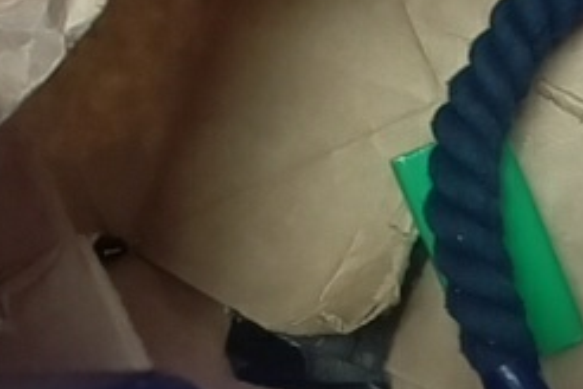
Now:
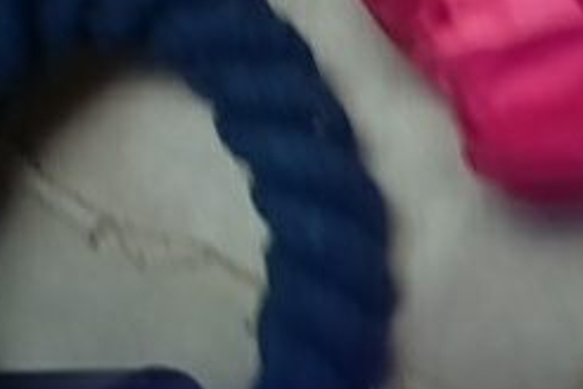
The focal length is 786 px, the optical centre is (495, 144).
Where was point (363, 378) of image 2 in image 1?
out of view
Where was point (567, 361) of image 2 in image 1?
out of view
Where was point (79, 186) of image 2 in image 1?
[570, 87]
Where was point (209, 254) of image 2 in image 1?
out of view
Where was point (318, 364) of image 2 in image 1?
out of view
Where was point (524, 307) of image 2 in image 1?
out of view
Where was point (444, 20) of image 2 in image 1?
out of view
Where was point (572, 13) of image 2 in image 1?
out of view
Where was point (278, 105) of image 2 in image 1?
out of view
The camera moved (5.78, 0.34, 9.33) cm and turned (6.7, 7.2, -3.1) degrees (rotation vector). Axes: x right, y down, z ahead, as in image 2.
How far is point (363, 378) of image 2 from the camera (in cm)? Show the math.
In image 1: out of view, so can't triangulate
Estimated depth ≈ 10.4 cm
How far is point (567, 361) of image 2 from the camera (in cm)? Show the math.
In image 1: out of view, so can't triangulate
Estimated depth ≈ 11.7 cm
